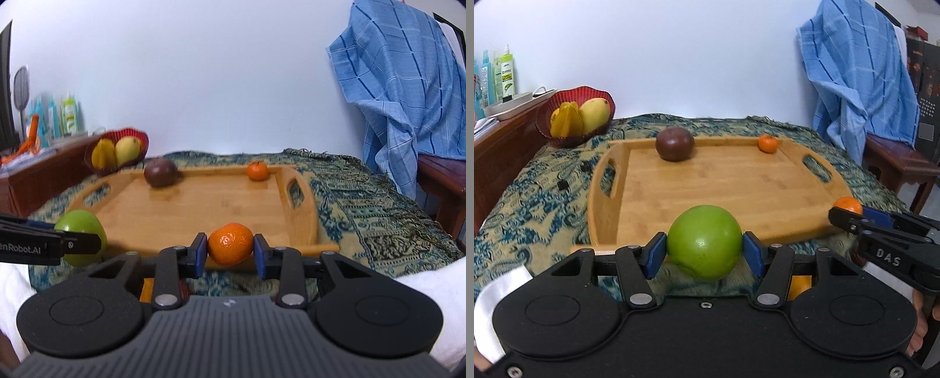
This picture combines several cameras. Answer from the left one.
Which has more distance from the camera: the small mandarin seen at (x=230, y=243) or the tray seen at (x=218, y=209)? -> tray
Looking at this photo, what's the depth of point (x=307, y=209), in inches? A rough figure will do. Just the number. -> 9
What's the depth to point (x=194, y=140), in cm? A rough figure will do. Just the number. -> 78
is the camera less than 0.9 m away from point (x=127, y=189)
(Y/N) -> Y
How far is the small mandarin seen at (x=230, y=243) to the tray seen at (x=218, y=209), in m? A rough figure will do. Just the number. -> 0.17
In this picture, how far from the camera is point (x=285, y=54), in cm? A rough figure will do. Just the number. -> 63
